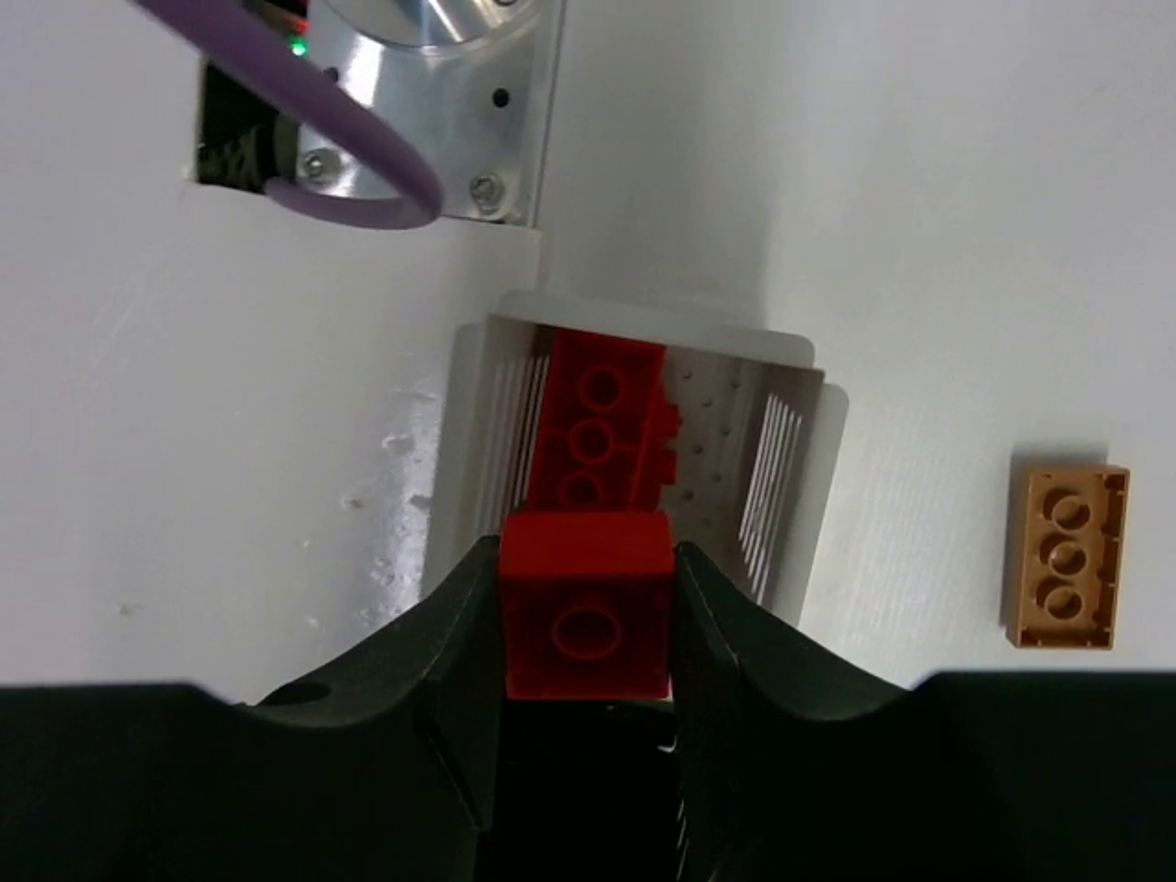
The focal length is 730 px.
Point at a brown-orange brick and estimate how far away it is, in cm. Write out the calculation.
Pixel: (1062, 555)
Endpoints: (1055, 644), (1073, 462)
Span in pixels = √((1073 - 1055)² + (644 - 462)²) = 183 px
Actual span ≈ 6.5 cm
Distance from the camera = focal length × actual span / span in pixels = 730 × 6.5 / 183 = 25.9 cm
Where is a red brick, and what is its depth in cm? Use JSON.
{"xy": [590, 634], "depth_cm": 13.3}
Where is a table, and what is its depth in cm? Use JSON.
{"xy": [864, 166], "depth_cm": 23.8}
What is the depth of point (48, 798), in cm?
3.0
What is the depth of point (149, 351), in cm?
27.5
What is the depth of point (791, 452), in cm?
16.6
